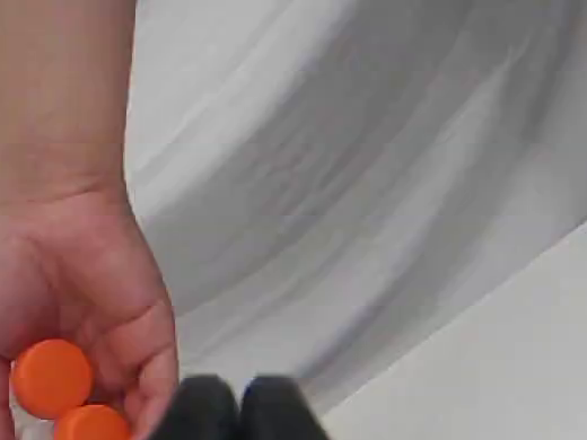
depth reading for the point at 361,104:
1.21 metres
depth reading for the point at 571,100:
1.28 metres
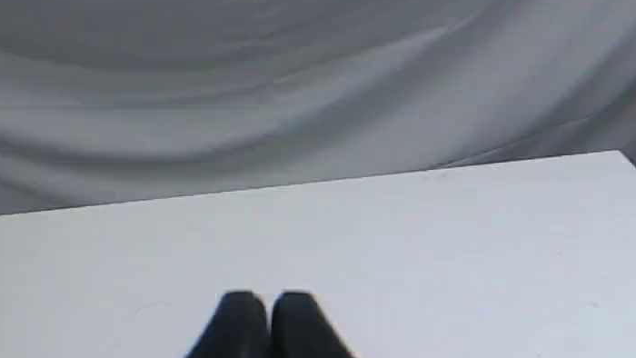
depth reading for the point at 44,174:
1.35 metres
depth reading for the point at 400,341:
0.51 metres
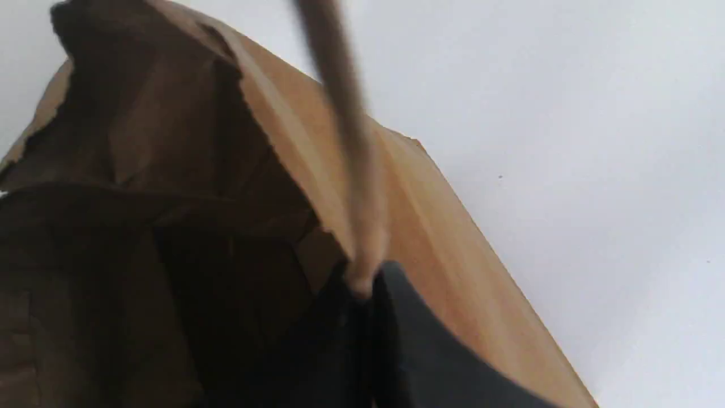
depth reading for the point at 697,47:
0.33 metres
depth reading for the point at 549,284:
0.34 metres
